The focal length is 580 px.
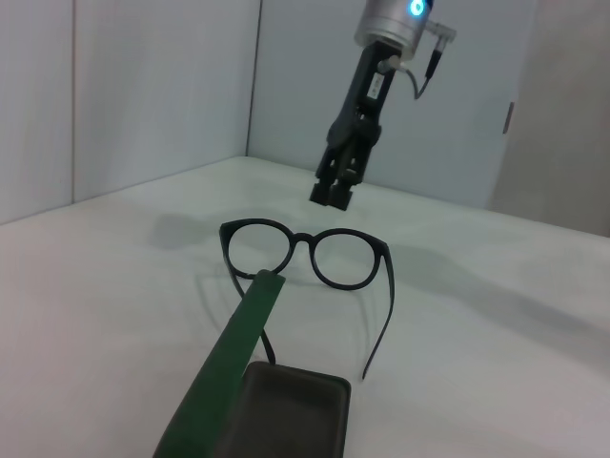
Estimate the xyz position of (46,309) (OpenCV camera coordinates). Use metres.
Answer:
(-0.180, 0.056, 0.418)

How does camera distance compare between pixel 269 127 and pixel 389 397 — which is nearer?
pixel 389 397

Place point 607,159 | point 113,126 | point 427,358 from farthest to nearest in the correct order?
point 607,159
point 113,126
point 427,358

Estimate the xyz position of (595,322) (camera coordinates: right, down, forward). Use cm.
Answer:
(26.3, 8.0, 52.1)

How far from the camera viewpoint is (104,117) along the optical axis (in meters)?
0.625

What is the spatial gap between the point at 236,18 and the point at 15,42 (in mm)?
383

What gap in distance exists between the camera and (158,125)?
0.718 m

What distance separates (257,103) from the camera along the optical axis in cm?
92.8

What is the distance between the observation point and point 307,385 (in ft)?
1.172

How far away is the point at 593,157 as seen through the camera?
52.13 inches

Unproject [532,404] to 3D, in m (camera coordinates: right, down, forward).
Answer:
(0.153, 0.113, 0.386)

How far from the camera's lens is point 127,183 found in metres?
0.695

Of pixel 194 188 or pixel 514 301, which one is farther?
pixel 194 188

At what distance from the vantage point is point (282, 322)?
0.445 meters

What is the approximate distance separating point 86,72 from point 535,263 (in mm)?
514

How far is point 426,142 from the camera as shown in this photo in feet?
2.782

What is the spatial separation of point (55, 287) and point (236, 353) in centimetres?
25.2

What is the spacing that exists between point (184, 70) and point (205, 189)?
0.499 feet

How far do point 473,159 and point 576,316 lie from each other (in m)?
0.355

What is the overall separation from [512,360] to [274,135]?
590 millimetres

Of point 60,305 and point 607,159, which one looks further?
point 607,159

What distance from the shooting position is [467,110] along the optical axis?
2.675 ft

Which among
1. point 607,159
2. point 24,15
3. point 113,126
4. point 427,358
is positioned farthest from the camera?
point 607,159
